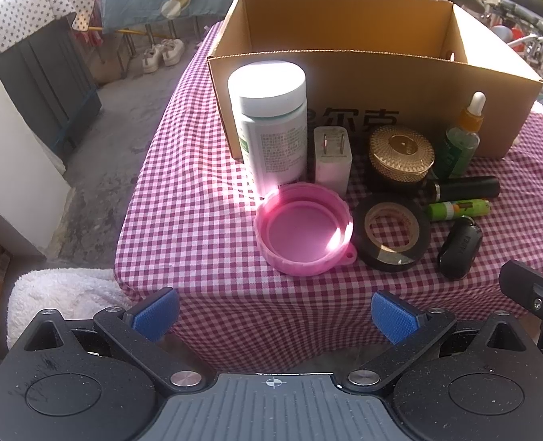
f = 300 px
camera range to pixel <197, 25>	135 centimetres
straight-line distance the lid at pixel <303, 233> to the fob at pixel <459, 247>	12 centimetres
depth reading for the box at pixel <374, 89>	20 centimetres
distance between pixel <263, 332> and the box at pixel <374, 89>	22 centimetres
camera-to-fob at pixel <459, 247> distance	20 centimetres
